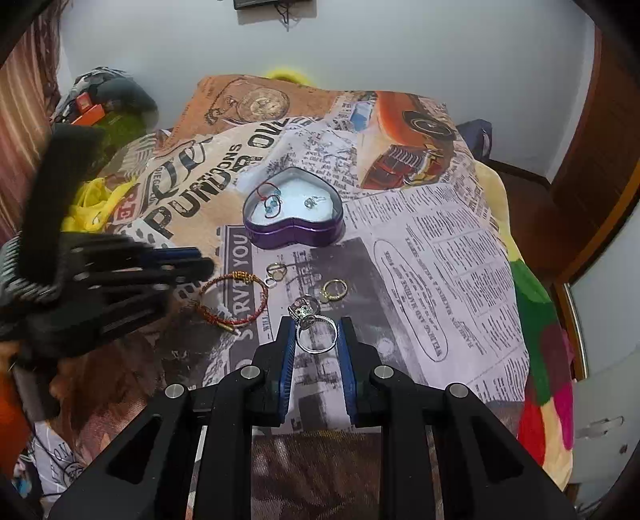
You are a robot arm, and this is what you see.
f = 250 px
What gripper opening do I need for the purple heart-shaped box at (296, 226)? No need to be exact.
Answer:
About 10 cm, judging by the image.
